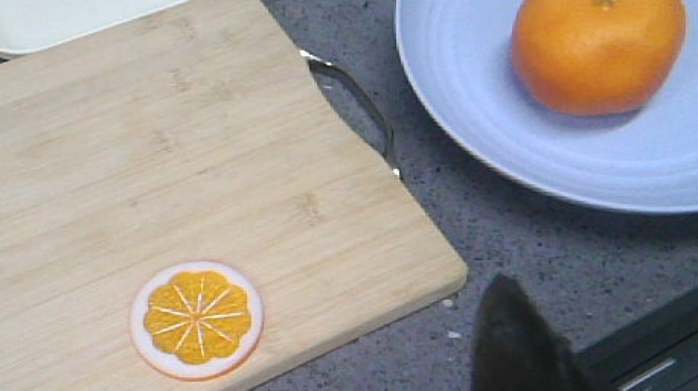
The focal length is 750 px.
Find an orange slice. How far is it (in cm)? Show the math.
Position in the image: (198, 312)
Opposite edges: (130, 321), (261, 321)
Size in the image = 261 - 130 = 131 px
Physical size ≈ 5.8 cm
Depth = focal length · physical size / size in the image = 750 · 5.8 / 131 = 33.2 cm
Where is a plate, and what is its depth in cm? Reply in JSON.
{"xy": [659, 158], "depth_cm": 37.9}
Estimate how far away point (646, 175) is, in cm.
37.3
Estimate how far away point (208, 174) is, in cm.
37.9
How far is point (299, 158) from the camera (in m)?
0.381
